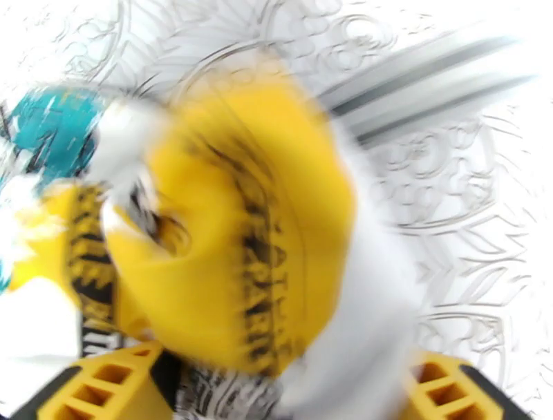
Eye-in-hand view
what's the in-plane offset to the white garment at column 234, row 222 from the tool tip's line
1.2 centimeters to the left, then 5.0 centimeters up
